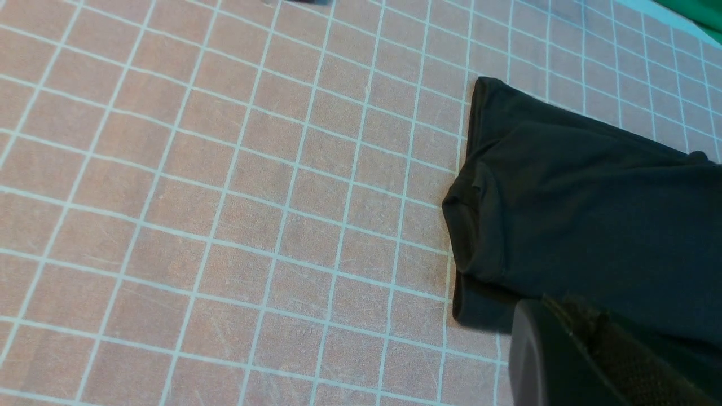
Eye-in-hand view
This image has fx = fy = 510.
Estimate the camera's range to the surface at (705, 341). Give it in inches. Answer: 17.9 in
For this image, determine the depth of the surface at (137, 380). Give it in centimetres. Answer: 32.0 cm
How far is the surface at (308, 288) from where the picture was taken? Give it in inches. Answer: 14.8 in
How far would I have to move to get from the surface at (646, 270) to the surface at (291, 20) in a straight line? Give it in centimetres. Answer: 38.9 cm
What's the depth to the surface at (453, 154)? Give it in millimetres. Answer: 468 mm
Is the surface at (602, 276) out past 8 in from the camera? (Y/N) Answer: Y
